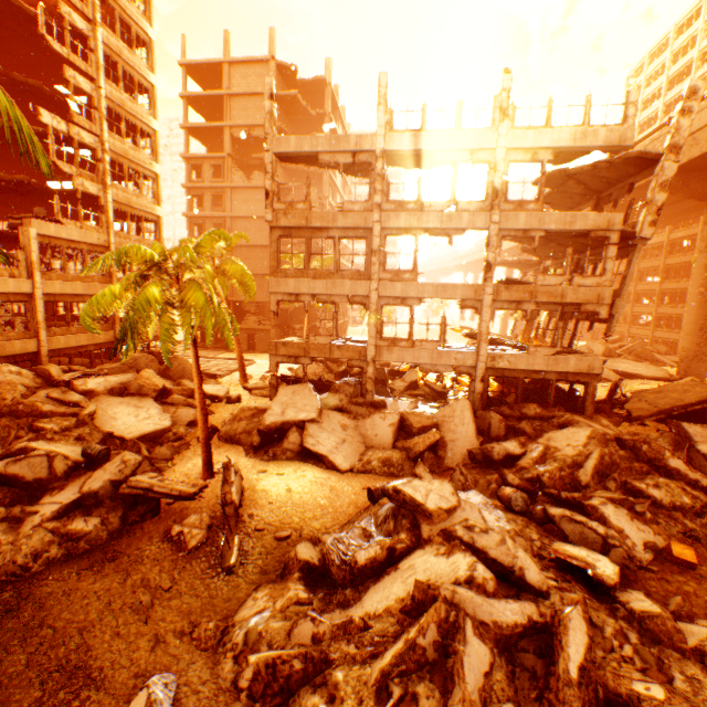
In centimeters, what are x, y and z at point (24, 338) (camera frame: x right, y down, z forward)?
(-1656, -75, 1781)

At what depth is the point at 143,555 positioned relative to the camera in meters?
8.99

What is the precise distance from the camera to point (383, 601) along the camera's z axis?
6.49m

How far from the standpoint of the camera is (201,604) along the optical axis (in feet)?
25.1

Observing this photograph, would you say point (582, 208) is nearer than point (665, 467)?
No

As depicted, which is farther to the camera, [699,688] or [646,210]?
[646,210]

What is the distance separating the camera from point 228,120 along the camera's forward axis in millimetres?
38188

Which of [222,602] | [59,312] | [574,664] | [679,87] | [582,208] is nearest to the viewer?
[574,664]

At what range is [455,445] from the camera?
13867 mm

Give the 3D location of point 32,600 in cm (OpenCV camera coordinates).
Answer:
(-683, 525, 752)

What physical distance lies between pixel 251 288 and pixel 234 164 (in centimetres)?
2433

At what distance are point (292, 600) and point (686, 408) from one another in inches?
676

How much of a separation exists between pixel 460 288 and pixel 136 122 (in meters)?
25.0

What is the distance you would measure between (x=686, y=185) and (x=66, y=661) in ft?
124

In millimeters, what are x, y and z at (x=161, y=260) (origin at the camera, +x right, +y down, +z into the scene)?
(-6350, -3092, 11711)

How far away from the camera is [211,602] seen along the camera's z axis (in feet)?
25.3

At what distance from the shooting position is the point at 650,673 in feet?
17.8

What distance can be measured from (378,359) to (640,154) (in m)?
13.7

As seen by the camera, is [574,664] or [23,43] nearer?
[574,664]

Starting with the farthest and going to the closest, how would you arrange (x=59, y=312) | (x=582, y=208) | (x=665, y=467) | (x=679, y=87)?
(x=679, y=87) > (x=59, y=312) > (x=582, y=208) > (x=665, y=467)

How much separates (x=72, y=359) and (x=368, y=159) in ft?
64.9

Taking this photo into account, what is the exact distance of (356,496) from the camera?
37.5 ft

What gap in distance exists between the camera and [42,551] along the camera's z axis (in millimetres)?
9109
